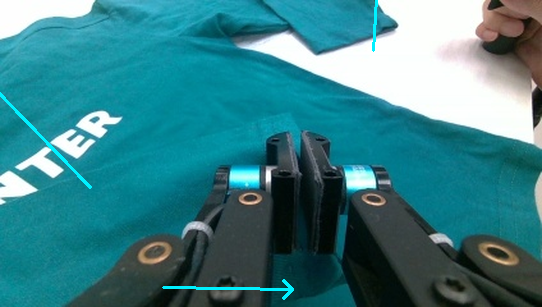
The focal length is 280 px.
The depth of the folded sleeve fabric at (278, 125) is 190 mm.
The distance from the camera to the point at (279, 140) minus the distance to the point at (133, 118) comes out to -66 mm.
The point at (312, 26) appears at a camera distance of 276 mm.
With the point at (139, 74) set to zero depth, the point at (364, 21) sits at 61 mm.
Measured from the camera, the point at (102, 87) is 213 mm away.
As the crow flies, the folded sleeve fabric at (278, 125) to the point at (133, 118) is 102 mm.
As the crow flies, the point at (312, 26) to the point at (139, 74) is 169 mm.
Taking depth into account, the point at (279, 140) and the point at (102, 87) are 164 mm apart.
